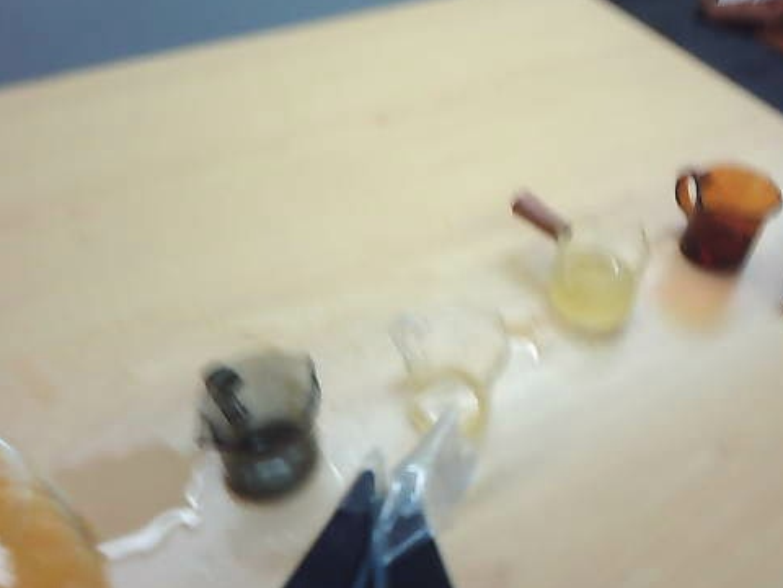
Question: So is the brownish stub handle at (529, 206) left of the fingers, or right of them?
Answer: Right

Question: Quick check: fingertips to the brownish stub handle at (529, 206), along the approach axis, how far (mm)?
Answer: About 389 mm

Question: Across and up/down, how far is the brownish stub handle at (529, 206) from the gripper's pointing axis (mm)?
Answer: 58 mm right, then 173 mm down

